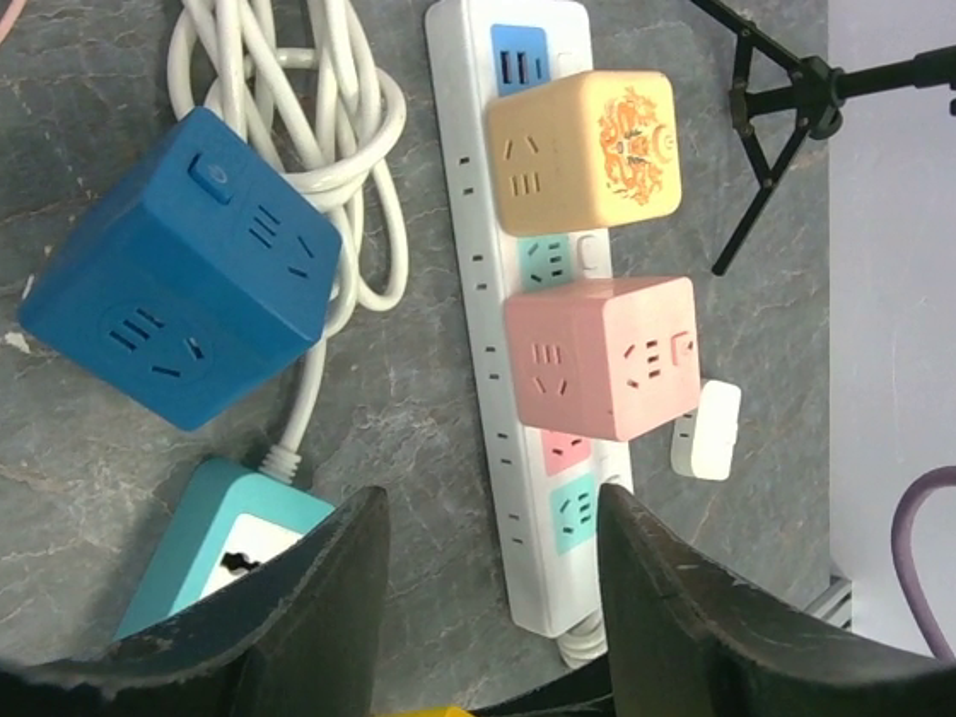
Input: Cutting a strip off one side of this photo to lose the white power strip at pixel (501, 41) but keep the blue cube adapter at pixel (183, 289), which side should I cut, right or left?
Output: right
Input: When packing items in order from the camera's right side to its left side, would the gripper be packed before the blue cube adapter?
Output: yes
Input: Is `depth(the white power strip) - depth(the blue cube adapter)` negative or positive?
Output: positive
Input: If the picture were flipped upside down, would the beige cube plug be above the blue cube adapter?
Output: no
Input: A shout from the camera bounces off each object. Which of the white power strip or the blue cube adapter sends its echo back slower?
Output: the white power strip
